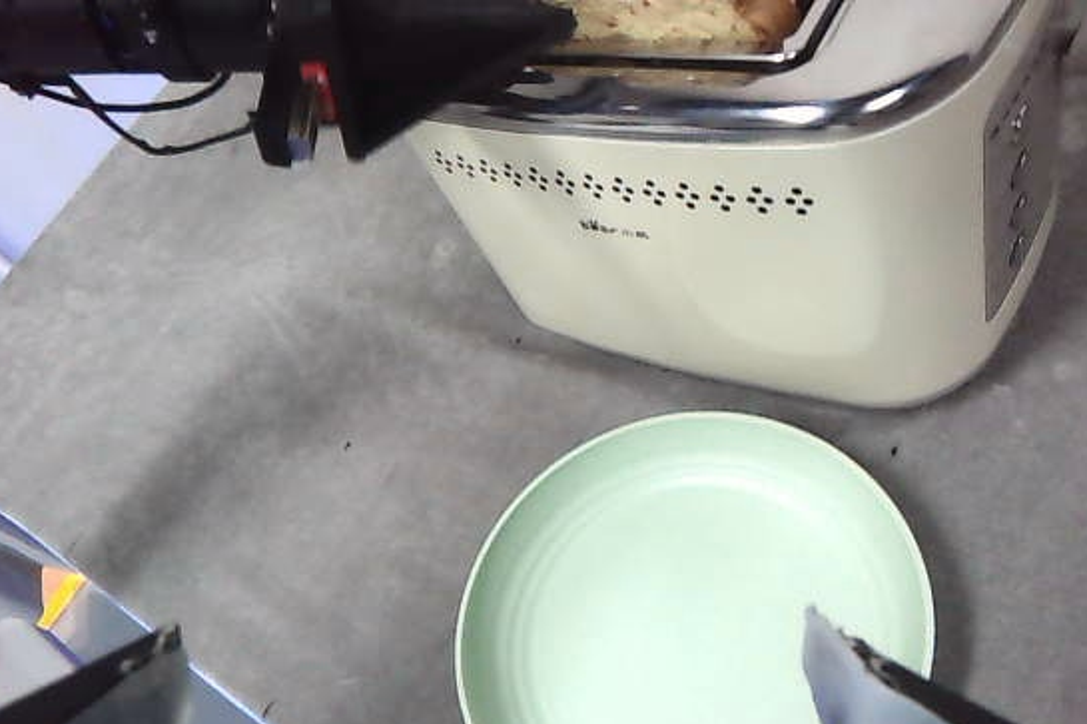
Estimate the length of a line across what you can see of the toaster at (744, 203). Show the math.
Actual size ≈ 25.2 cm
Opposite edges: (451, 203), (1054, 203)
Apparent size = 1054 - 451 = 603 px
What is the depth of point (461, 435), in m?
0.501
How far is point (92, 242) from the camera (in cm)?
78.0
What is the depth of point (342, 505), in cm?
51.4
